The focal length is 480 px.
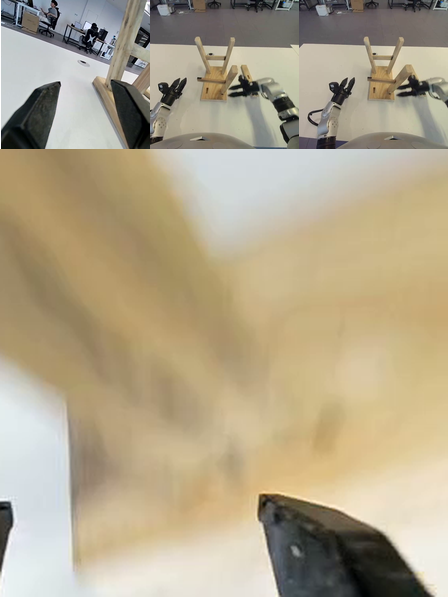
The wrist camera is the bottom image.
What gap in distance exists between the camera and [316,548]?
0.075 m

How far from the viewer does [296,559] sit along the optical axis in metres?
0.083

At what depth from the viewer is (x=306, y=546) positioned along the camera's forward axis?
0.260 ft

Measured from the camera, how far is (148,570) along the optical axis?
145 millimetres

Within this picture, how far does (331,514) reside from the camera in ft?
0.266

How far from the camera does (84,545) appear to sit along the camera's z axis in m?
0.159

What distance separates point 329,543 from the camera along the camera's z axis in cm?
7.1
